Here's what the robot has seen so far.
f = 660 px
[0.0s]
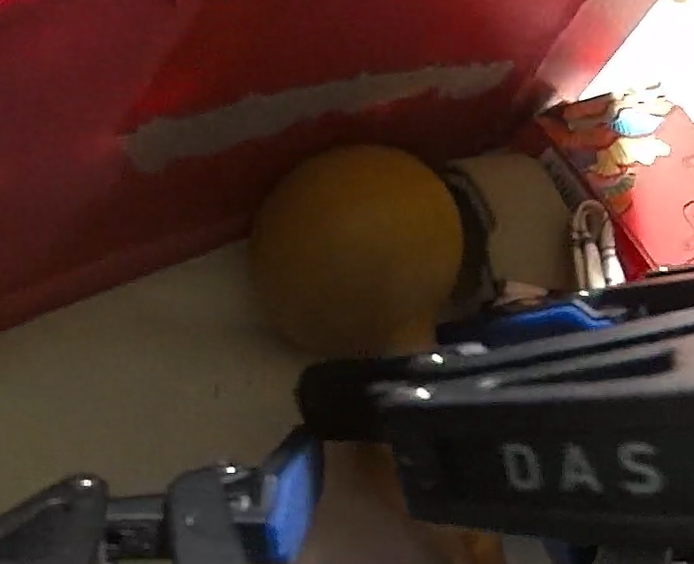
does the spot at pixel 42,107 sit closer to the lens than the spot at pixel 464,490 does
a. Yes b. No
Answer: b.
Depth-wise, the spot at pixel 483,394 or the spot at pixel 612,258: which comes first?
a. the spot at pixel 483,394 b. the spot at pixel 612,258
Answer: a.
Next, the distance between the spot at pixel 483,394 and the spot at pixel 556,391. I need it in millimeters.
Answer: 11 mm
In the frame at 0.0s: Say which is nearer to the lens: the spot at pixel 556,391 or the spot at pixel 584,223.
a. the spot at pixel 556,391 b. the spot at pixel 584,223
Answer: a.
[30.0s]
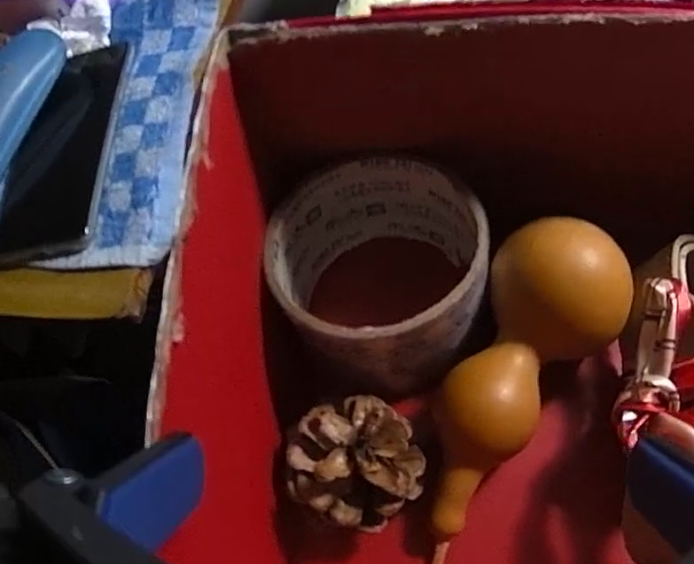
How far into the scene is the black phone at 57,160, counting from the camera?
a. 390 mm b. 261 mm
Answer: a.
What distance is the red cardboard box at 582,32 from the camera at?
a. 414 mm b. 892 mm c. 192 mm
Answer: c.
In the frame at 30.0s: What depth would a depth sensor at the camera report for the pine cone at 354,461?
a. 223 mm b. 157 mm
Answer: a.
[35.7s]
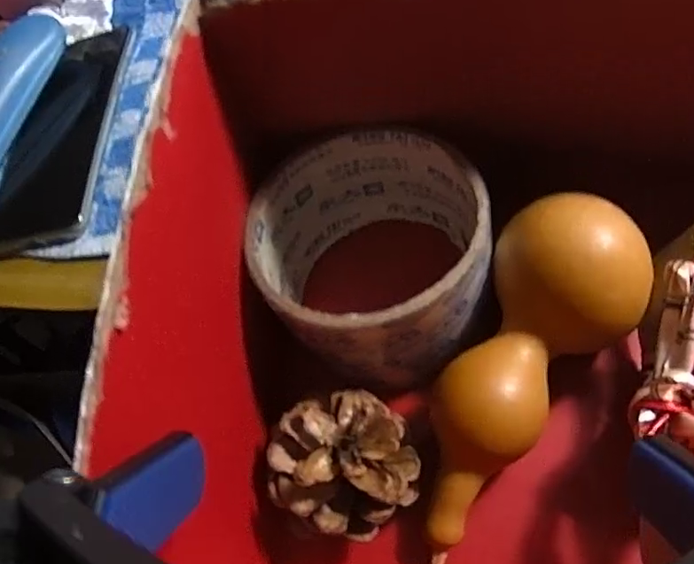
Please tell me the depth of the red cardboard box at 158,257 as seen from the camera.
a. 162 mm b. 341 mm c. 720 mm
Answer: a.
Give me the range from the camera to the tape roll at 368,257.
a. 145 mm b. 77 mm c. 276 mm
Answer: c.
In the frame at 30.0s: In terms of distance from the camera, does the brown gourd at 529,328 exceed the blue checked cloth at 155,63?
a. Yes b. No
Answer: b.
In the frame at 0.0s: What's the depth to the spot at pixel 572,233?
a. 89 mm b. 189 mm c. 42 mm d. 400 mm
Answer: b.
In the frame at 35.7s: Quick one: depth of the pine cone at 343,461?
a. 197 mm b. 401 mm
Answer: a.
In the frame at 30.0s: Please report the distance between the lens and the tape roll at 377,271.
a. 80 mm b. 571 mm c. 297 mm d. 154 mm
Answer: c.
